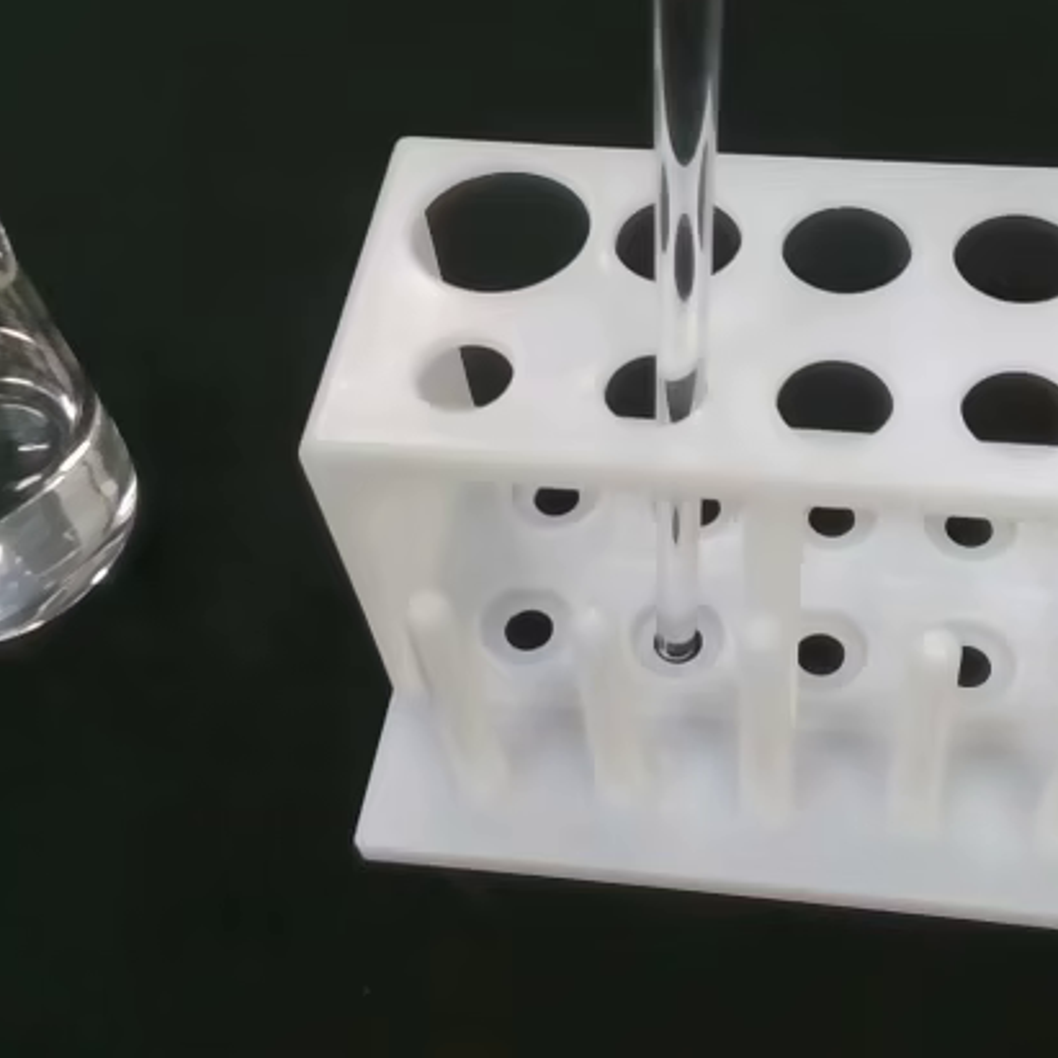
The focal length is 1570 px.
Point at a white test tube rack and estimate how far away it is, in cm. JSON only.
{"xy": [964, 598], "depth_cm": 31.7}
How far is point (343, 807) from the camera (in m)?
0.301
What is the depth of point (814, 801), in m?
0.291
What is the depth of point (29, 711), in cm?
31.6
